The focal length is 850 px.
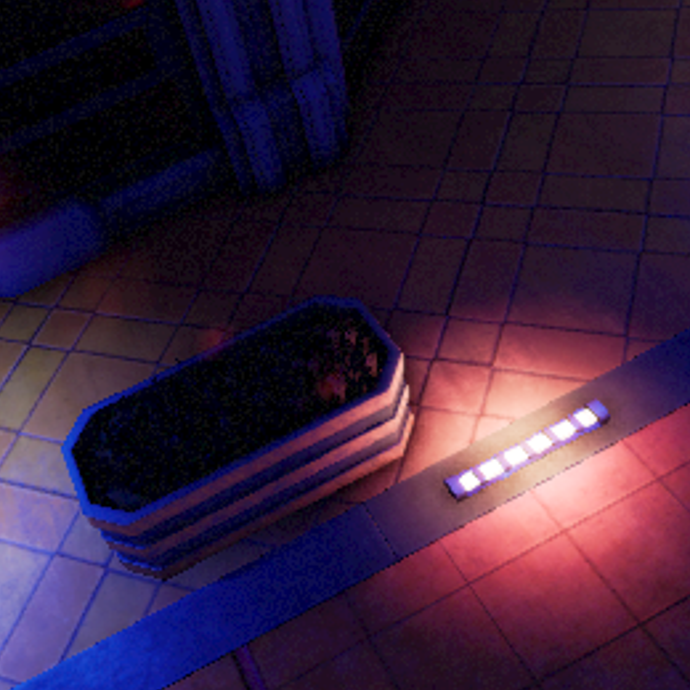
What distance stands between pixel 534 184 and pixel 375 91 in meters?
2.26

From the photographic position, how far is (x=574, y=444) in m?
5.83

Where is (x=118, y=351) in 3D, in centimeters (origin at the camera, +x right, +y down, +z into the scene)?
(-196, 6, 711)

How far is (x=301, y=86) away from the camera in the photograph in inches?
304

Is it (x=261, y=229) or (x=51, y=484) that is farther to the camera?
(x=261, y=229)

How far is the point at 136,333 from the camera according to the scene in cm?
722

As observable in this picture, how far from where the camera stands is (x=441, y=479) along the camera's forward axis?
5808mm

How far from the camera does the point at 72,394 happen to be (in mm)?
6880

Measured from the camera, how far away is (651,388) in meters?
6.02

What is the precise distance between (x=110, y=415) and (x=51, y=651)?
1.60 metres

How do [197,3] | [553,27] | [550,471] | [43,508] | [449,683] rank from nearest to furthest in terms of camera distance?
[449,683]
[550,471]
[43,508]
[197,3]
[553,27]

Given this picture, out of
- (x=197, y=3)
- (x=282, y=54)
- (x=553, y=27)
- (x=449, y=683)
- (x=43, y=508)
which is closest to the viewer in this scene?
(x=449, y=683)

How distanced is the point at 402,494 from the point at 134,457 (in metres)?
1.81

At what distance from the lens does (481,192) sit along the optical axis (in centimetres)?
765

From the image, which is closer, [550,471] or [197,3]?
[550,471]

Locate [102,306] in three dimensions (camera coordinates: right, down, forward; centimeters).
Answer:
(-221, -34, 752)

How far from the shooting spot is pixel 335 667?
510 centimetres

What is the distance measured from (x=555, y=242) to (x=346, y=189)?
202 centimetres

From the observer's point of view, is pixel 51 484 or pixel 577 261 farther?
pixel 577 261

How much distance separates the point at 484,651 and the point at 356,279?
3279 mm

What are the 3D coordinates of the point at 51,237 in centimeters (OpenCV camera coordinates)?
(-270, -98, 760)

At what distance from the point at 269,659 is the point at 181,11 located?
16.6 feet

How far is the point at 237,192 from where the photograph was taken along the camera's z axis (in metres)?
8.25
